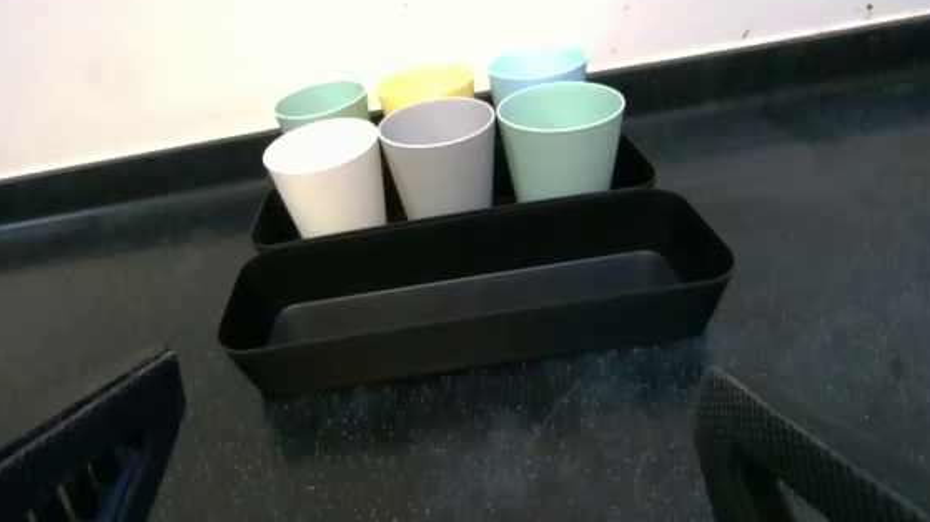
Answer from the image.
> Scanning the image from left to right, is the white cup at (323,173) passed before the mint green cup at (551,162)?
Yes
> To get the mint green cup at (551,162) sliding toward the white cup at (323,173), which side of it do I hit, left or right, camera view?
Right
